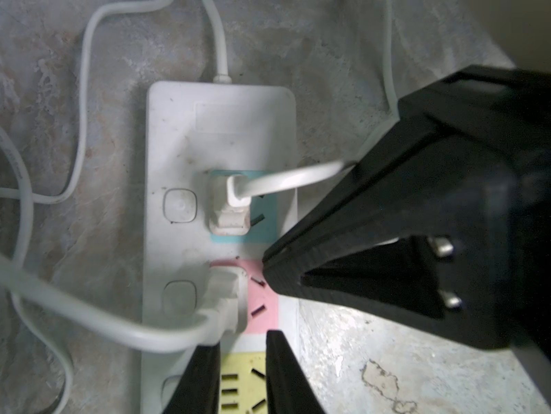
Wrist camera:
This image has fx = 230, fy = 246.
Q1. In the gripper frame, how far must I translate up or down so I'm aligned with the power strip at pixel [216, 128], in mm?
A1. Go 68 millimetres up.

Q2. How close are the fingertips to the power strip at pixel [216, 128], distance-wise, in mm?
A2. 95 millimetres, roughly.

